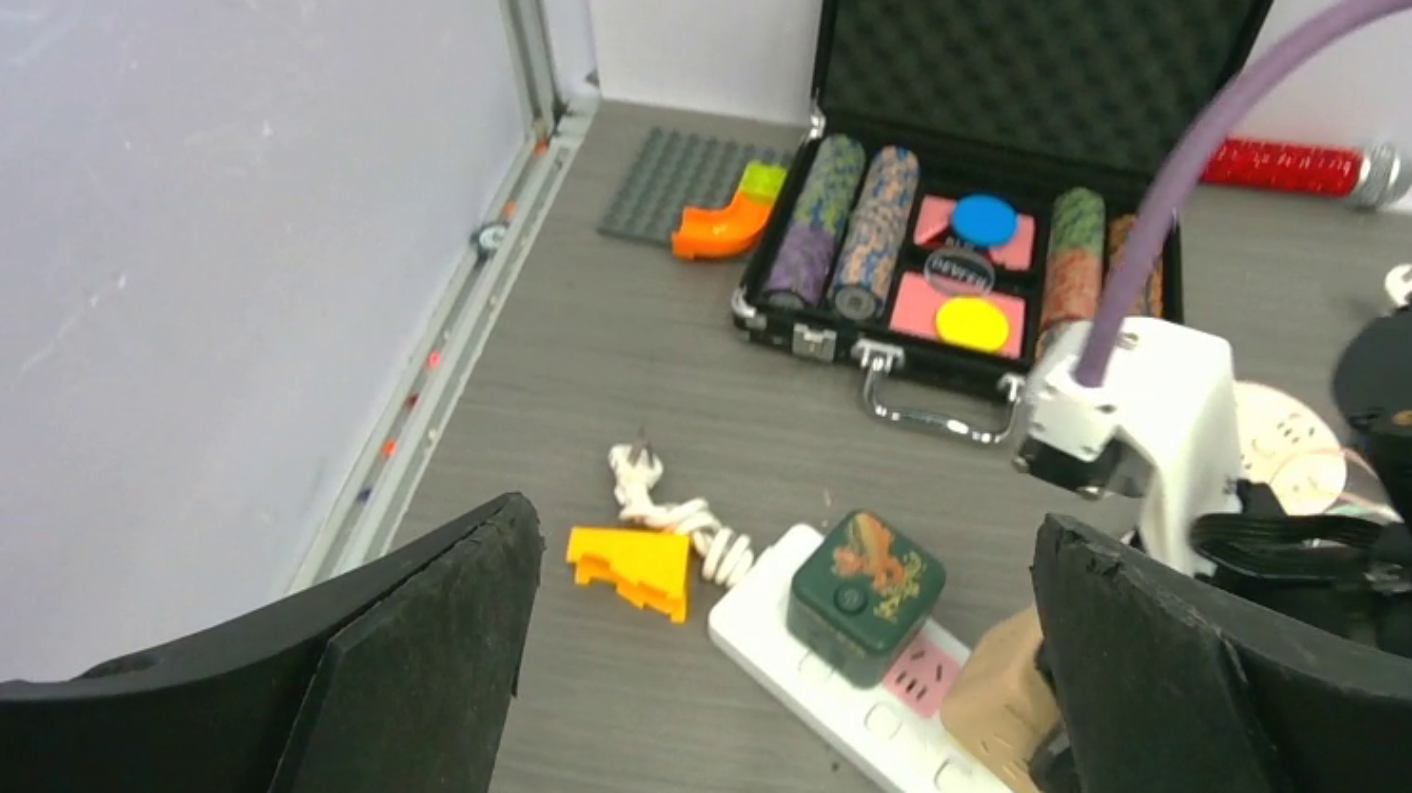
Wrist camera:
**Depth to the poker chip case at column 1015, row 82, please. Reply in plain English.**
Measured from the camera, the poker chip case at column 1015, row 82 is 61.4 centimeters away.

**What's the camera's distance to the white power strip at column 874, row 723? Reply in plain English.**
The white power strip at column 874, row 723 appears at a camera distance of 39.6 centimeters.

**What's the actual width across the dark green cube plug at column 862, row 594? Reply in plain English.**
For the dark green cube plug at column 862, row 594, the width is 5.9 centimeters.

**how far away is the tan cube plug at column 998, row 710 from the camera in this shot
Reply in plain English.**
The camera is separated from the tan cube plug at column 998, row 710 by 32.7 centimeters.

